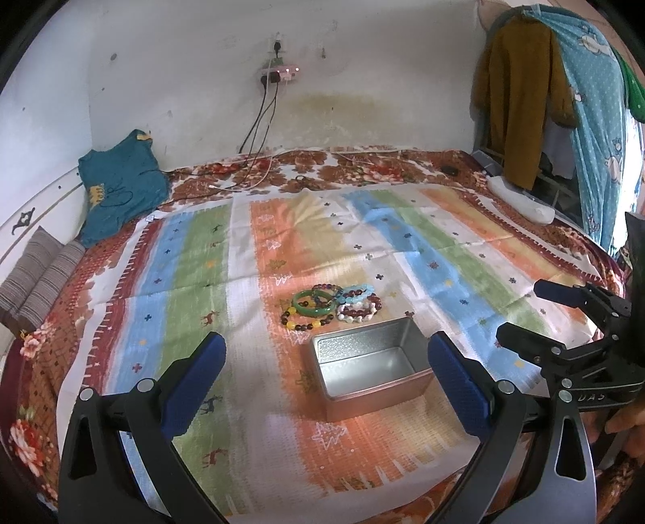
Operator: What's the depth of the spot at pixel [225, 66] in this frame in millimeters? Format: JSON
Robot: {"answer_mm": 737}
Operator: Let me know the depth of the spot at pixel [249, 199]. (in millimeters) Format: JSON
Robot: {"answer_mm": 771}
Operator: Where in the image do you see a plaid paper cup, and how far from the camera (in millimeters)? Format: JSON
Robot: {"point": null, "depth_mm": null}
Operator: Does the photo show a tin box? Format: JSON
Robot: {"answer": true}
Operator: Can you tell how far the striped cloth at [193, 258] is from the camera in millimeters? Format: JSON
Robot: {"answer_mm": 510}
